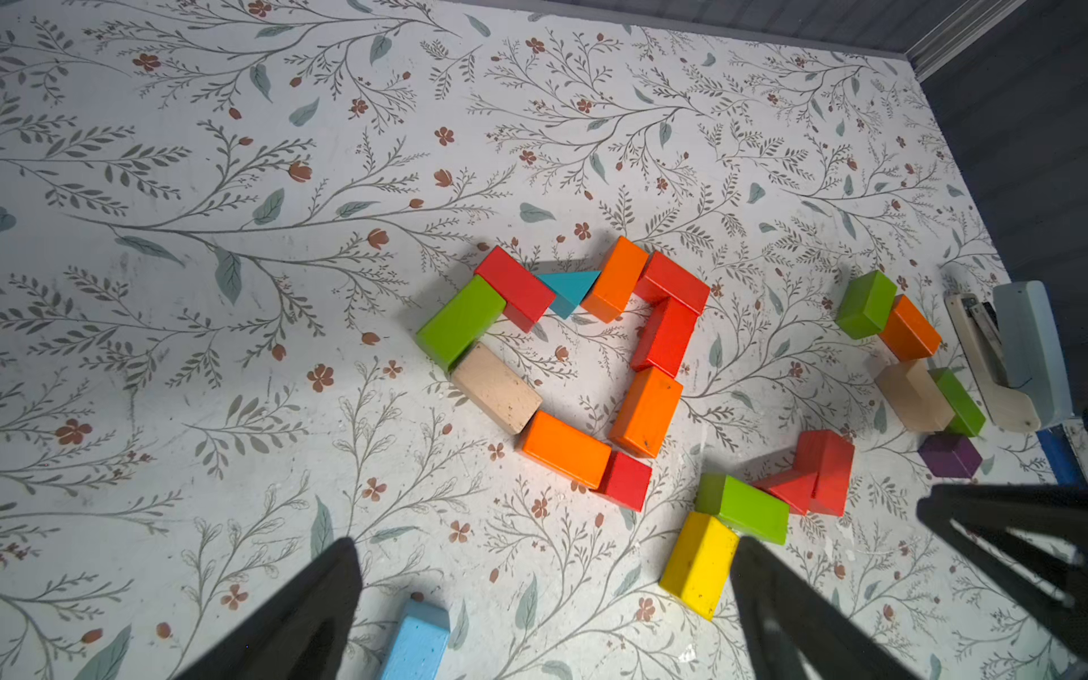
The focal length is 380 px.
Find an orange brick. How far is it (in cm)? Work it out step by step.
Position in the image: (644, 419)
Edge pixels: (630, 452), (665, 372)
Size in the image = sqrt((665 - 630)^2 + (452 - 372)^2) = 87 px
Physical size ≈ 6.4 cm
Distance from the camera = focal length * physical size / size in the image = 380 * 6.4 / 87 = 28.0 cm
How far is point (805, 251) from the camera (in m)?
0.416
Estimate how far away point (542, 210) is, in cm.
33.8
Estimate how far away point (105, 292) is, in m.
0.238
